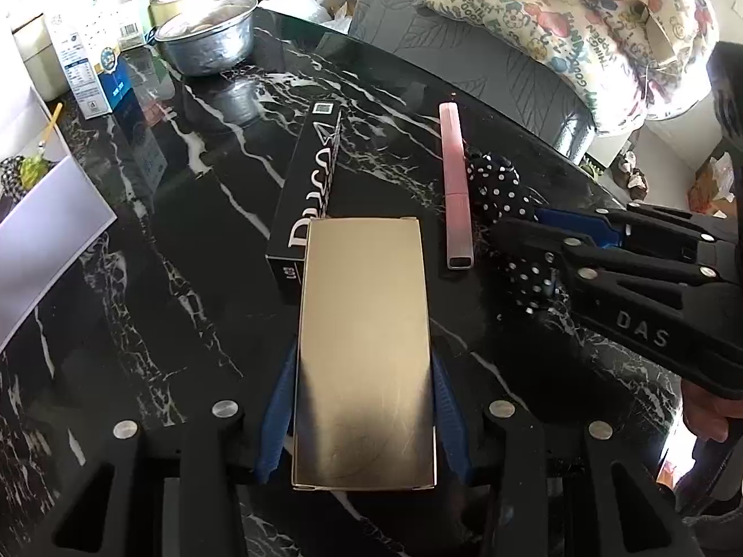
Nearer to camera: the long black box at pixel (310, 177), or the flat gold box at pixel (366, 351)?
The flat gold box

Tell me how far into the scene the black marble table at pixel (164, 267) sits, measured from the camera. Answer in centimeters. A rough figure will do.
Around 16 cm

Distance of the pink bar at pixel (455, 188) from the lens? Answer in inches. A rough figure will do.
Around 7 in

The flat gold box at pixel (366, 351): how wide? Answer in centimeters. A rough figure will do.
Around 4 cm

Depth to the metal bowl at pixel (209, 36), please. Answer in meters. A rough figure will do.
Around 0.22 m

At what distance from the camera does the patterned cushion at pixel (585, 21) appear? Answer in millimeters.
Around 229 mm

